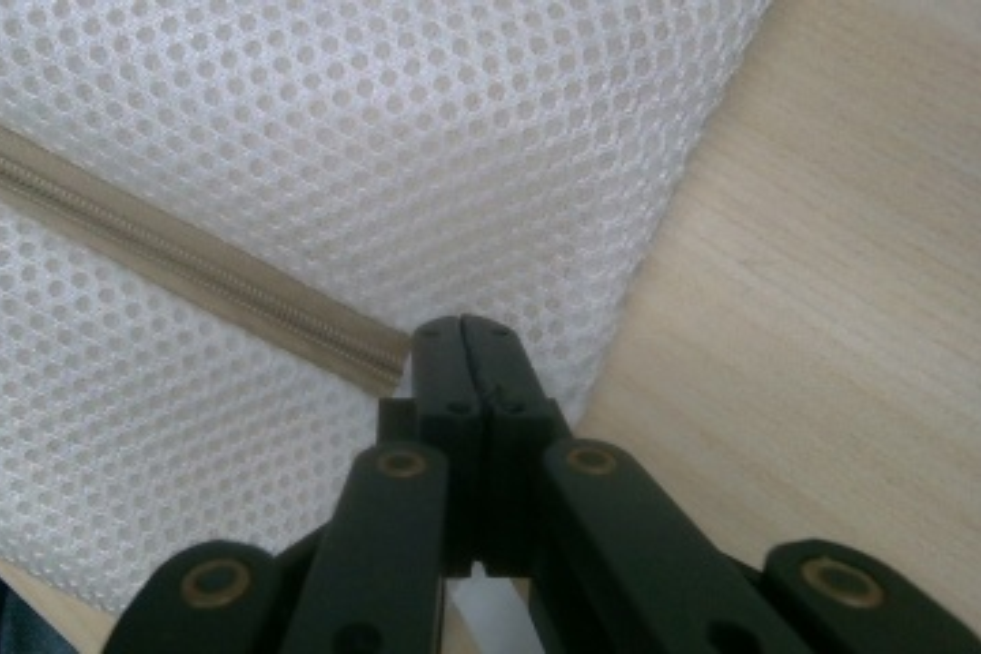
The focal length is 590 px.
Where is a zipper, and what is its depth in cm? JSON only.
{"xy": [143, 238], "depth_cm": 11.5}
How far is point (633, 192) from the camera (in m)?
0.103
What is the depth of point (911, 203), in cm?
9.6
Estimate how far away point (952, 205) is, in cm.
9.5
